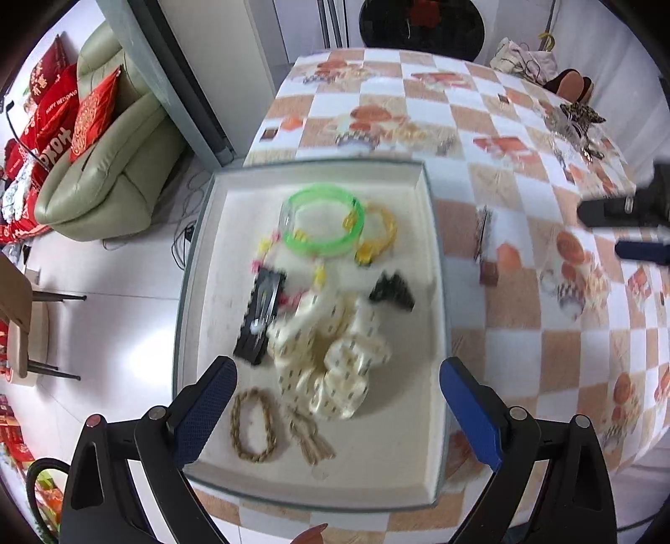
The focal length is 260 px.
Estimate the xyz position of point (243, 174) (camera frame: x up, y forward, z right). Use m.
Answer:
(0.113, 0.232, -0.095)

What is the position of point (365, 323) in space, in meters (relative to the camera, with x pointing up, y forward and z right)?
(-0.024, 0.165, 0.018)

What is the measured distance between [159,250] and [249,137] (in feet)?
2.035

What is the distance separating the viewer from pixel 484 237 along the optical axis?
0.222 m

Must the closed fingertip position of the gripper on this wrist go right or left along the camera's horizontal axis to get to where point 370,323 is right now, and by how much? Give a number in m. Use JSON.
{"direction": "right", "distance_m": 0.022}

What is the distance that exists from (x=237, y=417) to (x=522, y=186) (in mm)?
389

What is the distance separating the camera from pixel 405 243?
0.733ft

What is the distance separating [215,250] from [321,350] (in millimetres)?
150

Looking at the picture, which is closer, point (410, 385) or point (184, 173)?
point (410, 385)

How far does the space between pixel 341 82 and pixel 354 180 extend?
22.6 cm

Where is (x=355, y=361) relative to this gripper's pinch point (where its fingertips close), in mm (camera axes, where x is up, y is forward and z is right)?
(-15, 36, 12)

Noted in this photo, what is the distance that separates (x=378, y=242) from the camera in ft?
0.711

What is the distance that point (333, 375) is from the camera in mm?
171

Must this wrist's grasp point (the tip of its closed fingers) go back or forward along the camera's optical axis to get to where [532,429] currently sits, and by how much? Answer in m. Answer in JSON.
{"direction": "back", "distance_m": 0.076}

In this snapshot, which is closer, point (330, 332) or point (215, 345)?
point (330, 332)

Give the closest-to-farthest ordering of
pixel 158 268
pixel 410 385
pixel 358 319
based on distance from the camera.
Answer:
pixel 358 319 < pixel 410 385 < pixel 158 268

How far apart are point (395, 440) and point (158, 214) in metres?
1.288

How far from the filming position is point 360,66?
0.324 m

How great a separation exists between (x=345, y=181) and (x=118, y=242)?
53.64 inches

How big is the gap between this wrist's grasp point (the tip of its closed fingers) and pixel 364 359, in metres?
0.038

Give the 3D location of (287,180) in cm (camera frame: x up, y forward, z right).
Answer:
(10.8, 24.4, -5.2)

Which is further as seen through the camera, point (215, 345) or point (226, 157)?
point (226, 157)

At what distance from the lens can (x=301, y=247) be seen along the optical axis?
19.9cm

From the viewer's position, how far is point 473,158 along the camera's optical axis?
25.2 cm

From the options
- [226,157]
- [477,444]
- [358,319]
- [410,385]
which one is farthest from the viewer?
[226,157]

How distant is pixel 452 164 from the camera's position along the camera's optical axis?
0.251 meters

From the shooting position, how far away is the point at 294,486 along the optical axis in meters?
0.165
